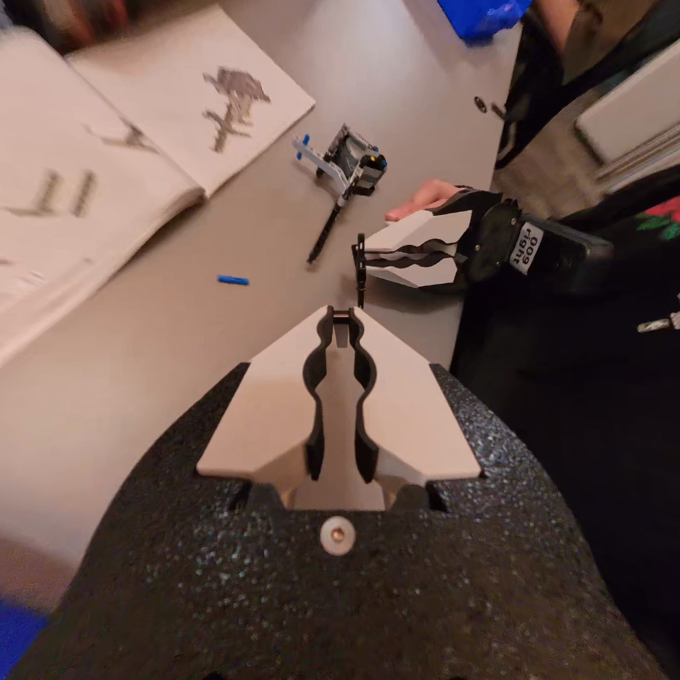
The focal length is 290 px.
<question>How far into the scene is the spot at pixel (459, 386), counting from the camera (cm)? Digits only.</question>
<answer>8.8</answer>
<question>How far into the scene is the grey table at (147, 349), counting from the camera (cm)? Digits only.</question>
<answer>19.9</answer>
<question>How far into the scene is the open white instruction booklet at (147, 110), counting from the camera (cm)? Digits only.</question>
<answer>23.5</answer>
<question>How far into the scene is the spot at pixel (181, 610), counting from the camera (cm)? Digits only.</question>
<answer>4.2</answer>
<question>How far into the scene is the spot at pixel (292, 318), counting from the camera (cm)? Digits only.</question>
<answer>25.8</answer>
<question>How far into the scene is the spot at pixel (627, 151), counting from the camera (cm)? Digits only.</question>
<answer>268.8</answer>
